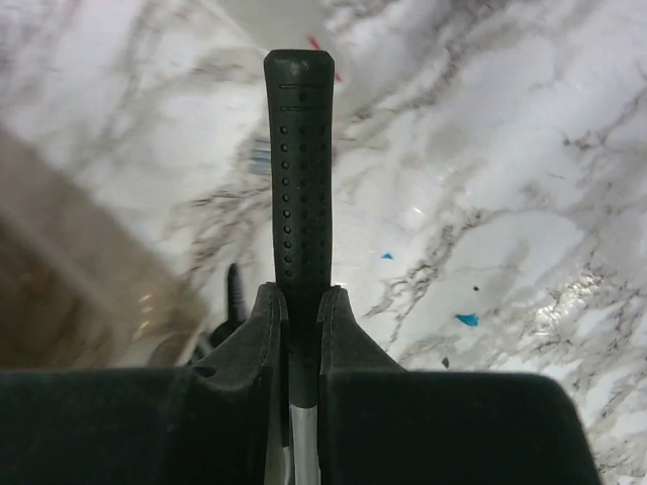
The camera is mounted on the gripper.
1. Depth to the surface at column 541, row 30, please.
9.4 inches
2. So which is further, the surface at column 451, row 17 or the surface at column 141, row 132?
the surface at column 141, row 132
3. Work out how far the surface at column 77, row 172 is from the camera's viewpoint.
13.5 inches
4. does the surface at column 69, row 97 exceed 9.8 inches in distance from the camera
yep
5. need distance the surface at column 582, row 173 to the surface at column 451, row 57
4.3 inches
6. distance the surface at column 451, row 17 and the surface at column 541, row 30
2.2 inches
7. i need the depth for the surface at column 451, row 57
10.0 inches
